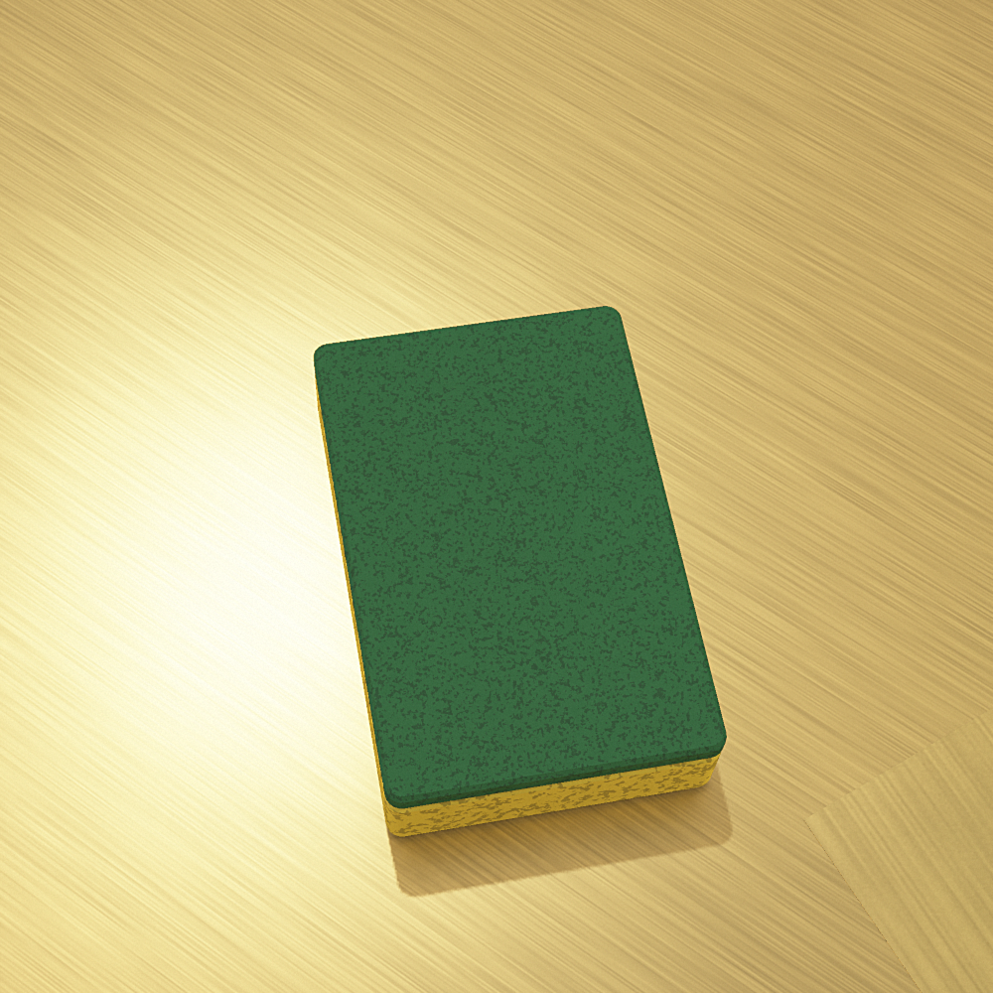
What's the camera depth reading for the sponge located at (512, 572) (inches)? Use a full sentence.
The sponge located at (512, 572) has a depth from the camera of 16.6 inches.
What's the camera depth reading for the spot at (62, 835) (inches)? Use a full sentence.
The spot at (62, 835) has a depth from the camera of 16.4 inches.
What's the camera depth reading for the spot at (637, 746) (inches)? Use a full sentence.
The spot at (637, 746) has a depth from the camera of 15.9 inches.
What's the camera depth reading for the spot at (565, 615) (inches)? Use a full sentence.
The spot at (565, 615) has a depth from the camera of 16.4 inches.
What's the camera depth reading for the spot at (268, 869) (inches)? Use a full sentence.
The spot at (268, 869) has a depth from the camera of 16.3 inches.
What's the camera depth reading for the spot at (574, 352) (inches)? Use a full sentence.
The spot at (574, 352) has a depth from the camera of 17.6 inches.
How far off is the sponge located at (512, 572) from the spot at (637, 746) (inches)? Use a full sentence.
The vector from the spot at (637, 746) to the sponge located at (512, 572) has a length of 1.9 inches.
